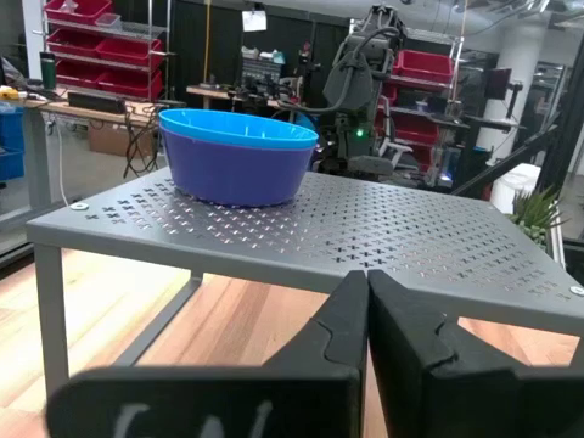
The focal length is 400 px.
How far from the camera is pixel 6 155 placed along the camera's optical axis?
3.412 meters

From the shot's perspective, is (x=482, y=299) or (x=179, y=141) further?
(x=179, y=141)

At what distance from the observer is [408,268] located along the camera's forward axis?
0.223 m

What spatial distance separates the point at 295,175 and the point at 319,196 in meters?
0.047

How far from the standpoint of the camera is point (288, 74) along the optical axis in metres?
4.582

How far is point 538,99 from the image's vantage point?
3776 mm

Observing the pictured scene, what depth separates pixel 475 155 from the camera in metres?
3.478

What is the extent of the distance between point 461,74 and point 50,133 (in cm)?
388.0

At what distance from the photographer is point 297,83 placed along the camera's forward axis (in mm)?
4372

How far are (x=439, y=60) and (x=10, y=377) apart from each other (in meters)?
4.267

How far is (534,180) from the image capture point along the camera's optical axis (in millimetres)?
727

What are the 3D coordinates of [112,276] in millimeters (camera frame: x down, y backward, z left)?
(67, -481, 207)

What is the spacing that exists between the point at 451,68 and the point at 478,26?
1.940 feet

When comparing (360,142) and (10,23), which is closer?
(360,142)

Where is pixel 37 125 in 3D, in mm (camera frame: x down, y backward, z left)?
(-596, -2688, 1618)

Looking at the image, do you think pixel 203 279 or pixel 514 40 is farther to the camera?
pixel 514 40

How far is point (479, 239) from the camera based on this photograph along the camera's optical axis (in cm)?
28.1
